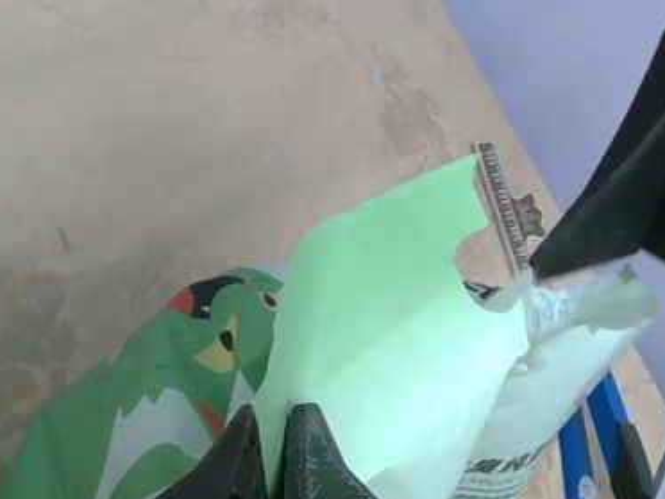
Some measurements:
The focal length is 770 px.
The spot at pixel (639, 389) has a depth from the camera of 749 mm.
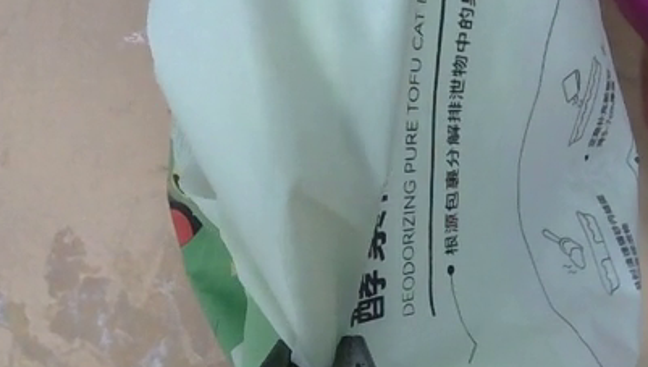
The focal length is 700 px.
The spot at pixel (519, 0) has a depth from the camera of 167 mm.
